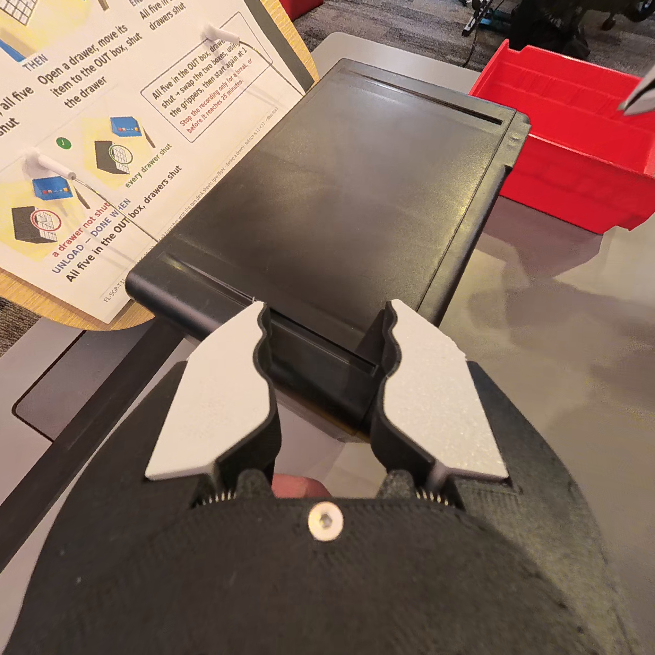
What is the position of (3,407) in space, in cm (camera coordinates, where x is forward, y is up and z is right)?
(32.8, -9.3, -38.0)

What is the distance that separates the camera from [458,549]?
4.6 centimetres

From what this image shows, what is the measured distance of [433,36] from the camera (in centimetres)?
196.5

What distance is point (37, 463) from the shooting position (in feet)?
1.005

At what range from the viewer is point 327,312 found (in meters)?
0.144

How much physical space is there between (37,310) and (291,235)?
157 millimetres

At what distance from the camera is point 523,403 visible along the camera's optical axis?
338 millimetres

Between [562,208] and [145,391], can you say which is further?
[562,208]

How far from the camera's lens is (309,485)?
0.986 ft

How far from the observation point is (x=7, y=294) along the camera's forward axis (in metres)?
0.158

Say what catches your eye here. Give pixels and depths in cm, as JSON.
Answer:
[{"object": "printed instruction sheet", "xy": [102, 120], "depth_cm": 18.2}, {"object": "grey table", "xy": [535, 354], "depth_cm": 36.1}, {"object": "black cabinet", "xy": [337, 192], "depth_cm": 17.5}]

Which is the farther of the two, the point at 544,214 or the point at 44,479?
the point at 544,214

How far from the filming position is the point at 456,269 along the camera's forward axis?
0.155 meters

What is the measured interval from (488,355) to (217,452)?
0.378 m

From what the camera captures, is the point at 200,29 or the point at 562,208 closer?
the point at 200,29

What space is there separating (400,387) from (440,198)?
145 mm

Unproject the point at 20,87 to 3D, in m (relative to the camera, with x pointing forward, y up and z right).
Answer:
(0.158, 0.136, -0.174)

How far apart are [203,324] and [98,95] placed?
0.174 meters
